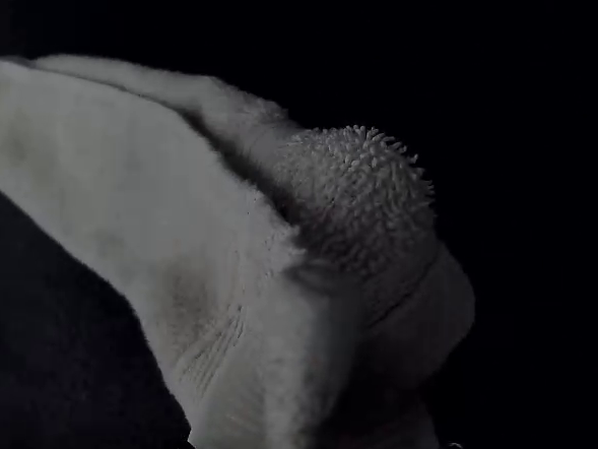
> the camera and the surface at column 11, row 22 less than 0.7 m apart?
Yep
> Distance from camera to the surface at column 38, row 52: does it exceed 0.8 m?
Nope
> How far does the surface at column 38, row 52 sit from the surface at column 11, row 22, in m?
0.107
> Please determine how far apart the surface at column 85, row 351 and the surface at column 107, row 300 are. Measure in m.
0.038
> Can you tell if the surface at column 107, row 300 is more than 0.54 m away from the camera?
Nope
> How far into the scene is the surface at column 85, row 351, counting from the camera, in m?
0.280
